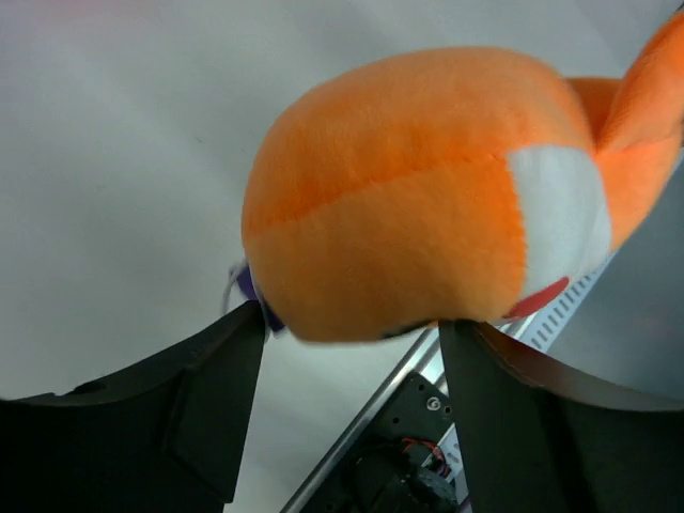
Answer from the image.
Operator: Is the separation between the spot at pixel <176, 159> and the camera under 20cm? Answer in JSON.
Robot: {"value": false}
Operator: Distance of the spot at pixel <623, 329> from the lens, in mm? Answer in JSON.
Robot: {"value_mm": 495}
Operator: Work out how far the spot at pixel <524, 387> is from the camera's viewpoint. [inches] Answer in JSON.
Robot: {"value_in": 2.9}
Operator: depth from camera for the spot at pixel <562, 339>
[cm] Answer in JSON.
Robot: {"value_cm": 46.7}
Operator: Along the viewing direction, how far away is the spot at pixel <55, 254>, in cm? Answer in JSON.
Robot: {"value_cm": 31.9}
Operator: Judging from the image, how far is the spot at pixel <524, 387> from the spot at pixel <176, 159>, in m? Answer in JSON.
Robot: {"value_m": 0.334}
